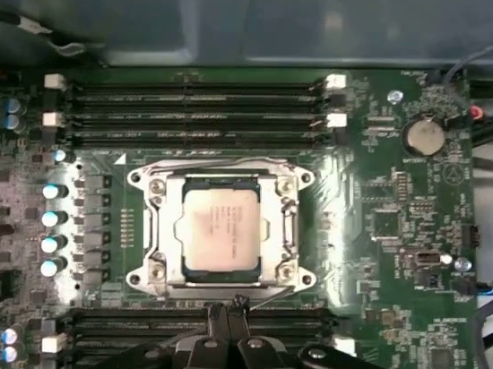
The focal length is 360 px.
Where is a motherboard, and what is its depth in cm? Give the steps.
Pixel: (103, 202)
Opposite edges: (198, 68), (199, 327)
Size in the image = sqrt((199 - 198)**2 + (327 - 68)**2) = 259 px
Physical size ~ 14.3 cm
Distance from the camera = focal length * physical size / size in the image = 360 * 14.3 / 259 = 19.9 cm
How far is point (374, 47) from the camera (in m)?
0.18
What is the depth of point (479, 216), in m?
0.21
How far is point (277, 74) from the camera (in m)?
0.20
